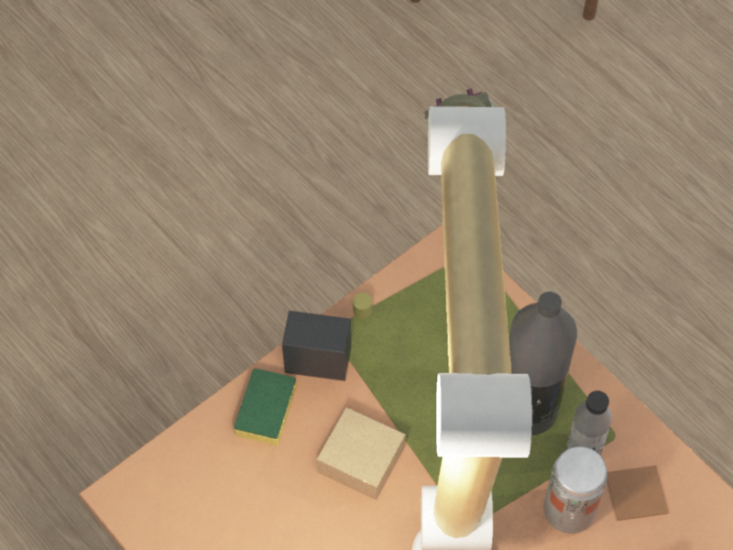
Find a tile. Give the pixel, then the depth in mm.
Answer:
(637, 492), 2217 mm

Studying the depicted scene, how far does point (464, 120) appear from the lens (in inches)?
72.61

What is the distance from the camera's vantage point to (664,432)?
226.7 cm

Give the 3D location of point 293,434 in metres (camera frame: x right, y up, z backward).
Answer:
(-0.104, -0.229, -2.264)

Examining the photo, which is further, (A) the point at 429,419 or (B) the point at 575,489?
(A) the point at 429,419

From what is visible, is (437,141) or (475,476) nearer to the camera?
(475,476)

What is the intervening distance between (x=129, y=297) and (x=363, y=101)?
0.658 meters

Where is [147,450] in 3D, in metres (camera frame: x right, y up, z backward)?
(-0.312, -0.250, -2.251)

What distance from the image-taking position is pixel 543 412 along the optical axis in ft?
7.214

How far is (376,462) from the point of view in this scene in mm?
2191

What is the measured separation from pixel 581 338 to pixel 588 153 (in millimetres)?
435

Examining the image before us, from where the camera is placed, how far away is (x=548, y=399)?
2.166m

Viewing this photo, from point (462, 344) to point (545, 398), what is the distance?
592 millimetres

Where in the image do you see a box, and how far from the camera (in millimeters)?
(361, 453), 2198 millimeters

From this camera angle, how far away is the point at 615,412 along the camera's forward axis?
2.282 metres

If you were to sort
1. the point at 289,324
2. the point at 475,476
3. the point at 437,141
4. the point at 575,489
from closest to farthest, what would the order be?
the point at 475,476 < the point at 437,141 < the point at 575,489 < the point at 289,324

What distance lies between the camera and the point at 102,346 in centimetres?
302.8

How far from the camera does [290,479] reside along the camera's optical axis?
2.229 metres

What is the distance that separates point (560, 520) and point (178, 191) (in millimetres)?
1336
